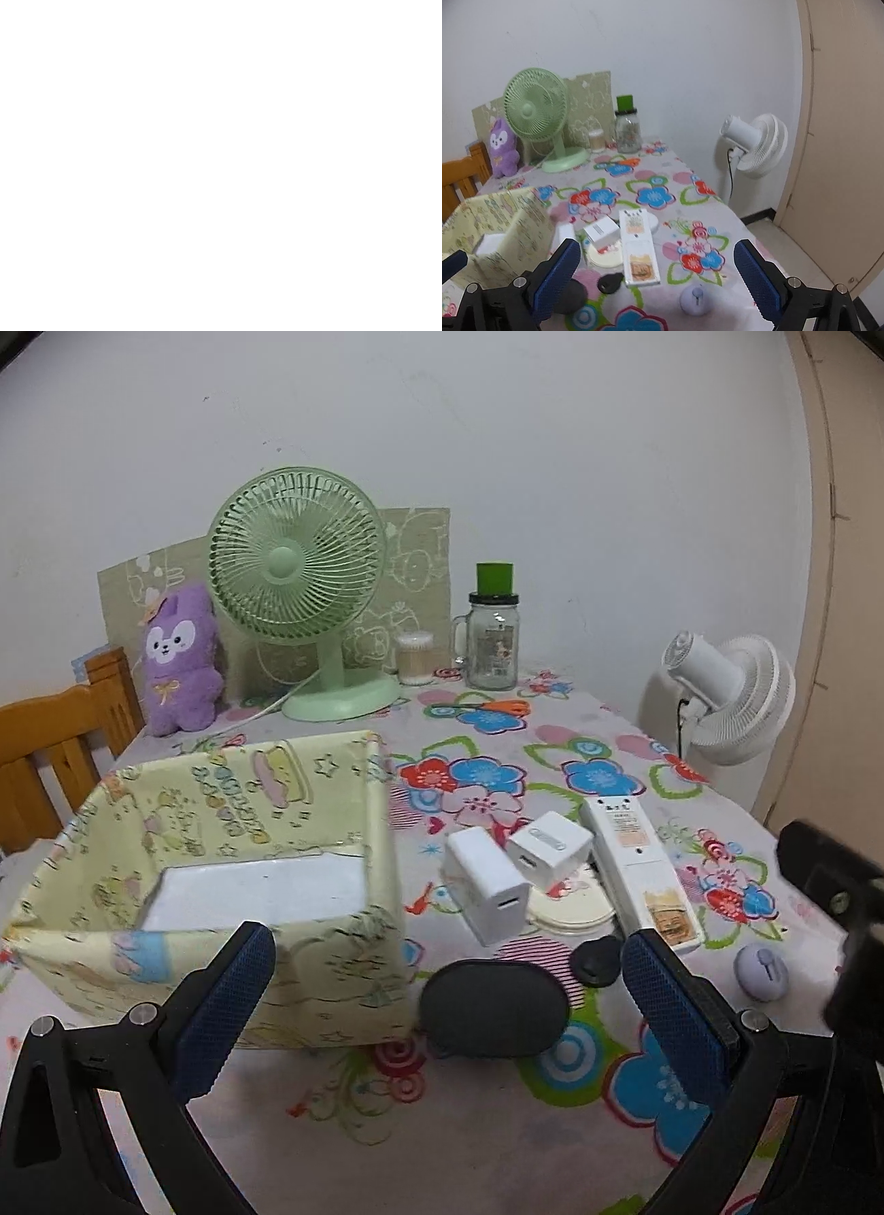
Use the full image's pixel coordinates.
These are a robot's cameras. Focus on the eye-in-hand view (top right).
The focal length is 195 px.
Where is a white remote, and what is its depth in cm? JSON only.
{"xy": [638, 248], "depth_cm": 25.1}
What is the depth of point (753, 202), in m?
1.189
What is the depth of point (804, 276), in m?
0.850
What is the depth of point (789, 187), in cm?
108.4
